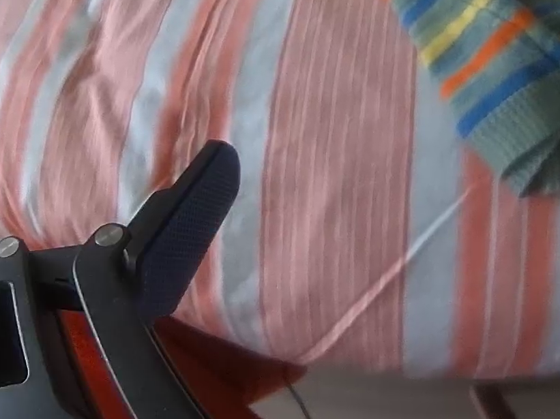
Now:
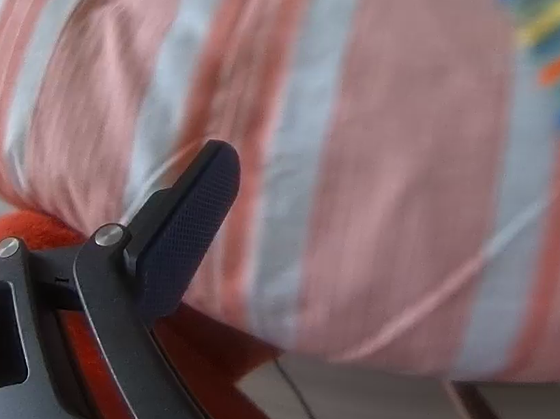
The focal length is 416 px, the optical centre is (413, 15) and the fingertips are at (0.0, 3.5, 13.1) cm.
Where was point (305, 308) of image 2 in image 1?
[266, 313]
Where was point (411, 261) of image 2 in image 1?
[343, 266]
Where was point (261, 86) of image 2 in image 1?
[209, 129]
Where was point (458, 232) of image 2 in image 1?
[382, 238]
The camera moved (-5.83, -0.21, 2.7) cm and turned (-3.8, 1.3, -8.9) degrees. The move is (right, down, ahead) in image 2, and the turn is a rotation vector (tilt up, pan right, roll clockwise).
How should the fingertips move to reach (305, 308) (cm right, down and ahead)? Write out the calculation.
Match in image 1: (266, 313)
Lens distortion: too large to triangulate
Estimated depth ~ 15.5 cm
Right of the camera ~ -5.0 cm
Down from the camera ~ 13.7 cm
Offset = (right, down, depth) - fingertips = (-5.0, 13.7, 15.5) - (0.0, 3.5, 13.1) = (-5.0, 10.2, 2.4) cm
Would the fingertips close on that exact spot? no
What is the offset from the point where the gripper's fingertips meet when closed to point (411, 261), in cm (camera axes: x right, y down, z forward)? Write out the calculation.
Match in image 1: (343, 266)
Lens distortion: too large to triangulate
Estimated depth ~ 16.5 cm
Right of the camera ~ -0.1 cm
Down from the camera ~ 11.1 cm
Offset = (right, down, depth) - fingertips = (-0.1, 11.1, 16.5) - (0.0, 3.5, 13.1) = (-0.1, 7.6, 3.4) cm
Would the fingertips close on that exact spot? no
